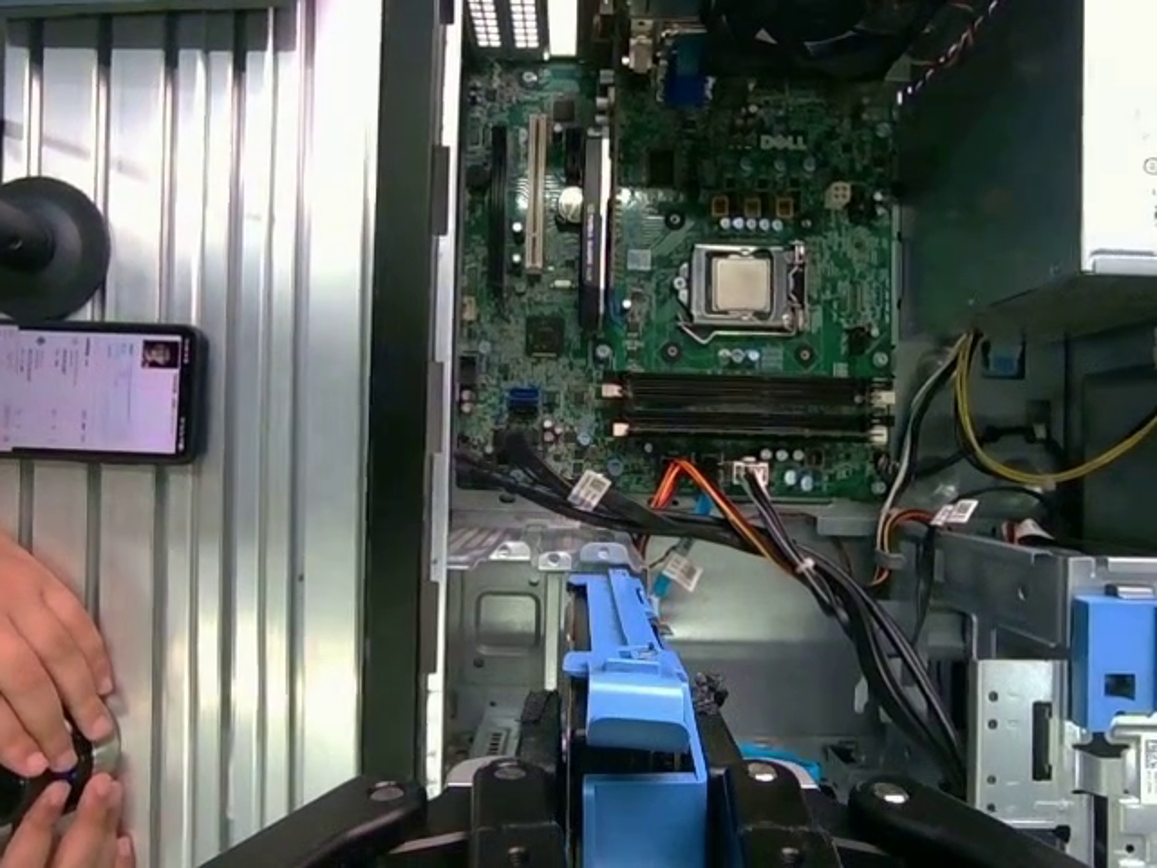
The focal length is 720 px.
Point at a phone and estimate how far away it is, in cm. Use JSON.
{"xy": [91, 389], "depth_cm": 40.2}
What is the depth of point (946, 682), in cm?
40.2
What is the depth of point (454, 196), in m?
0.251
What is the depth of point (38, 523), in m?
0.411
